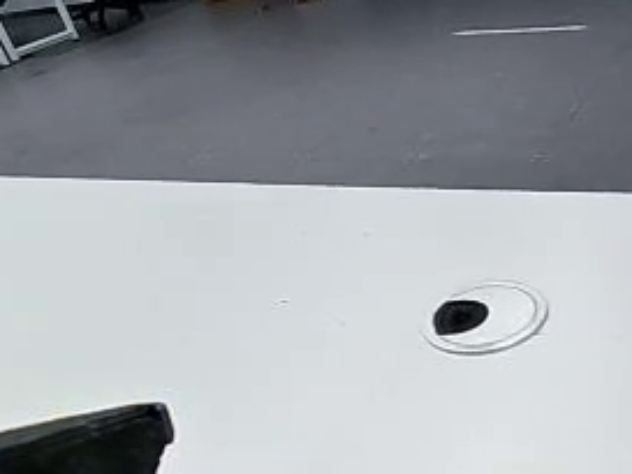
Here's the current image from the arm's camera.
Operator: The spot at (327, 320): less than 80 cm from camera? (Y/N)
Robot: Y.
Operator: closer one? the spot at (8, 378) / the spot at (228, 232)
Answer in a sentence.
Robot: Comparing the spot at (8, 378) and the spot at (228, 232), the smaller distance from the camera belongs to the spot at (8, 378).
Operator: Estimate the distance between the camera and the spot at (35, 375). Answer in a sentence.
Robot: The photo places the spot at (35, 375) at a depth of 38.9 cm.
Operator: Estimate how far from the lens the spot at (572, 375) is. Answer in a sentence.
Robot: In camera coordinates, the spot at (572, 375) has a depth of 26.3 cm.
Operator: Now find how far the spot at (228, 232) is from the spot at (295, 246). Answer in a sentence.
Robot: The estimated distance from the spot at (228, 232) to the spot at (295, 246) is 6.1 cm.
